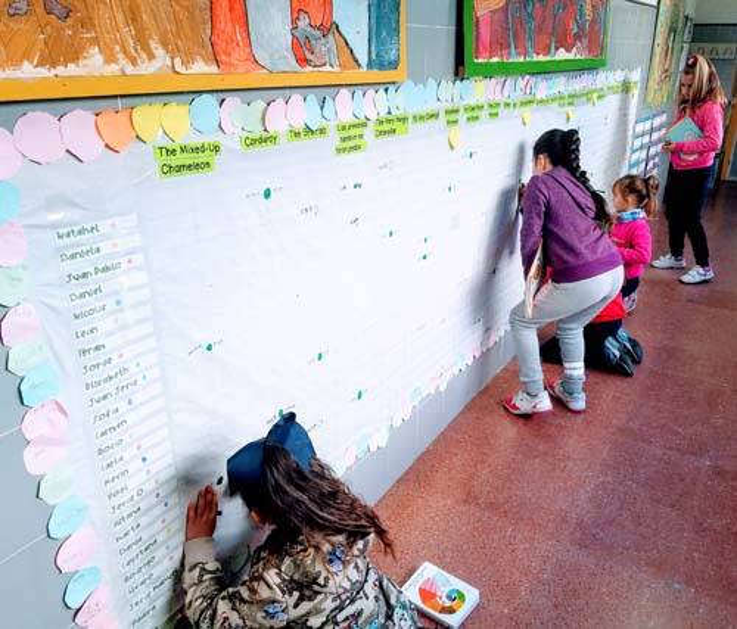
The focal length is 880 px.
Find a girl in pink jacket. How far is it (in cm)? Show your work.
Position in the image: (692, 167)
Opposite edges: (683, 282), (703, 58)
Size in pixels = sqrt((703 - 683)^2 + (282 - 58)^2) = 225 px
Physical size: about 124.0 cm
Distance from the camera = focal length * physical size / size in pixels = 880 * 124.0 / 225 = 485.0 cm
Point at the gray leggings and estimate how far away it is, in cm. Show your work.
Position in the image: (568, 326)
Opposite edges: (522, 385), (616, 267)
Size in pixels = sqrt((616 - 522)^2 + (385 - 267)^2) = 151 px
Physical size: about 60.8 cm
Distance from the camera = focal length * physical size / size in pixels = 880 * 60.8 / 151 = 354.3 cm
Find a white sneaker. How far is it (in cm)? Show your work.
Position in the image: (528, 402)
Opposite edges: (503, 402), (552, 402)
Size in pixels = 552 - 503 = 49 px
Physical size: about 20.0 cm
Distance from the camera = focal length * physical size / size in pixels = 880 * 20.0 / 49 = 359.2 cm
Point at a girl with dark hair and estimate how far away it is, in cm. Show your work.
Position in the image: (569, 265)
Opposite edges: (549, 410), (572, 130)
Size in pixels = sqrt((572 - 549)^2 + (410 - 130)^2) = 281 px
Physical size: about 108.7 cm
Distance from the camera = focal length * physical size / size in pixels = 880 * 108.7 / 281 = 340.4 cm
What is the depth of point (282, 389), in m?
2.57
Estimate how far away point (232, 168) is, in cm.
229.1
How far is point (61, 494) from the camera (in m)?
2.12
